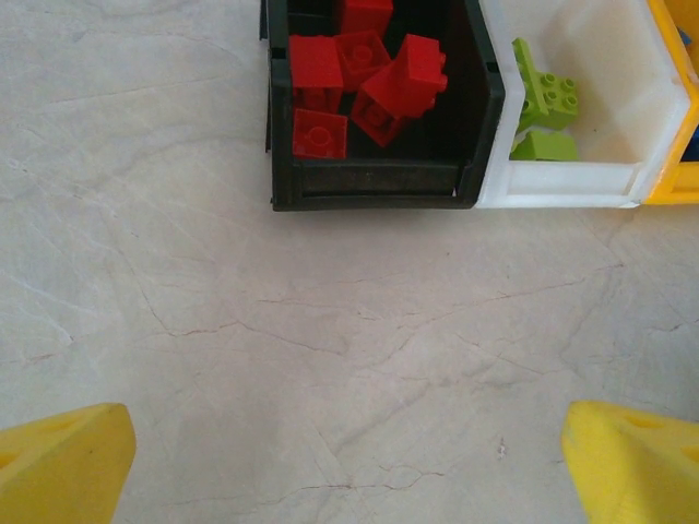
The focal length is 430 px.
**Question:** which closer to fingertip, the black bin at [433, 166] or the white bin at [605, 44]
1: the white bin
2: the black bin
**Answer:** 2

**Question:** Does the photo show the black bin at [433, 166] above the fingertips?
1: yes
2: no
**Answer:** 1

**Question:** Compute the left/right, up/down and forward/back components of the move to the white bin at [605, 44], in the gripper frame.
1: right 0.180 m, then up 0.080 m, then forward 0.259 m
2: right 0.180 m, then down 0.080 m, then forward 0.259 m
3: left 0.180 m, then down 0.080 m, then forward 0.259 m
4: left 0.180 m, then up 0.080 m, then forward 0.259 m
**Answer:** 1

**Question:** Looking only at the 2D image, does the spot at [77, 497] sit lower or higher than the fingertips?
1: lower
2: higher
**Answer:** 1

